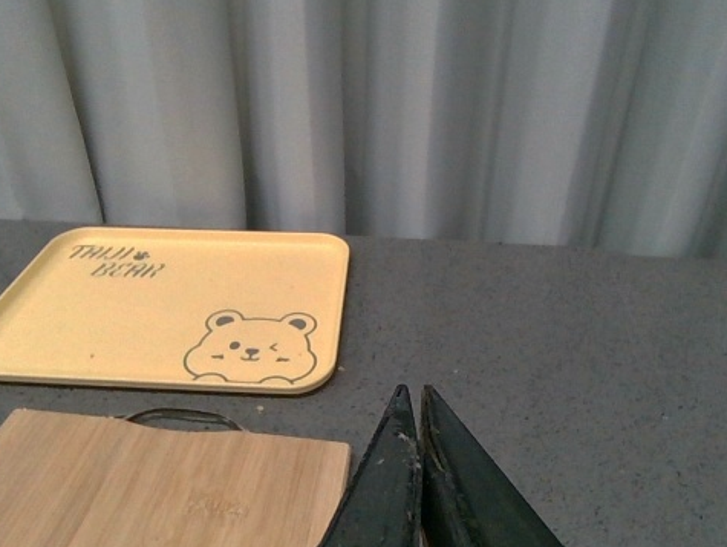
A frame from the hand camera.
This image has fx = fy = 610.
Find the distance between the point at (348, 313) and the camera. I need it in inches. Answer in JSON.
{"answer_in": 21.9}
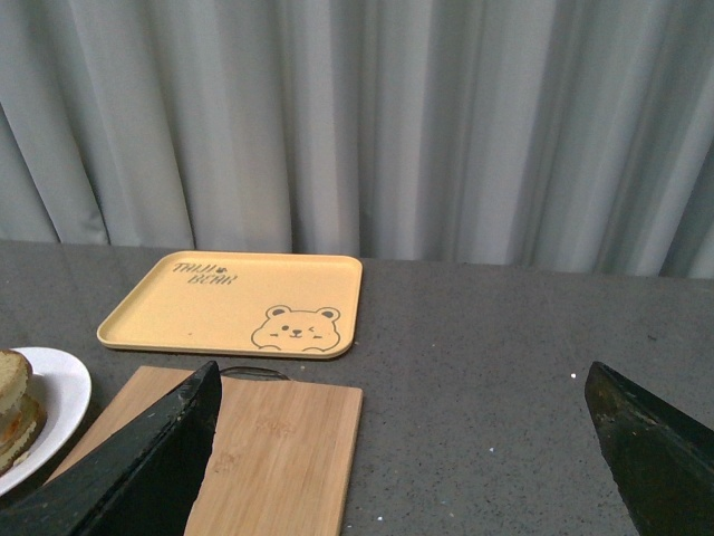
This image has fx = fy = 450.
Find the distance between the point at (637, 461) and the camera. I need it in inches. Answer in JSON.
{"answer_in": 3.3}
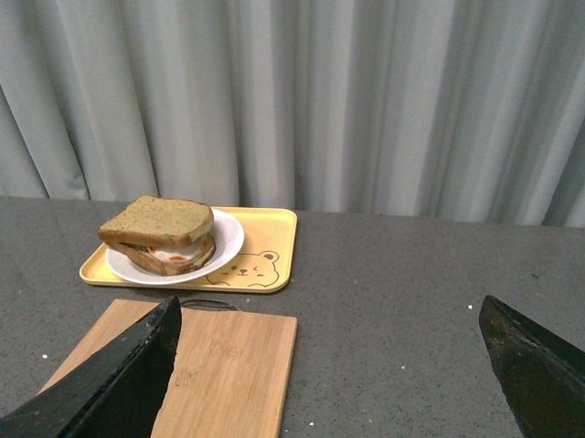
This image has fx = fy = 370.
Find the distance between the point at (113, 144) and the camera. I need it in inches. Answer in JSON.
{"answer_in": 25.9}
